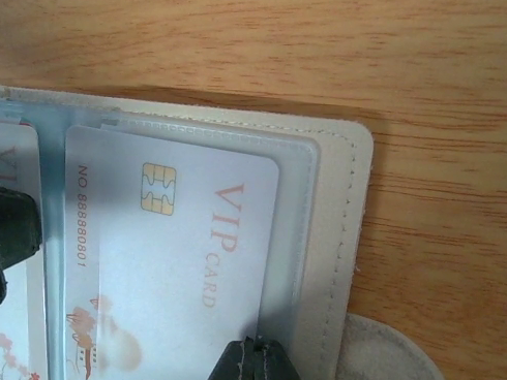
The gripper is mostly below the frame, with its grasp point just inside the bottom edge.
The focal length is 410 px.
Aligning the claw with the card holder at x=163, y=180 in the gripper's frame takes 21 mm to the left and 40 mm up.
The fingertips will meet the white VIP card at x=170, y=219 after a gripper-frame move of 19 mm to the left, 31 mm up and 13 mm forward.
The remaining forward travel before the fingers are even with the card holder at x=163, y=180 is 16 mm.
